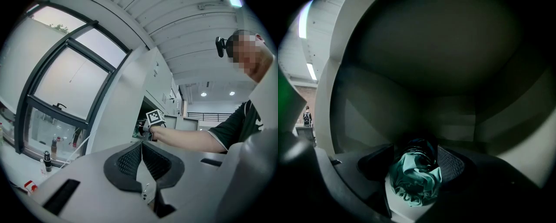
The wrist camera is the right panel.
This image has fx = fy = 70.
<question>depth of the surface at (476, 116)</question>
<answer>26.0 cm</answer>
<question>Does the surface at (459, 139) lie beyond 70 cm of the camera? Write 1 for yes and 0 for no.</question>
<answer>0</answer>
<question>how far away is the surface at (436, 99) from the camera in this shot</question>
<answer>36.4 cm</answer>
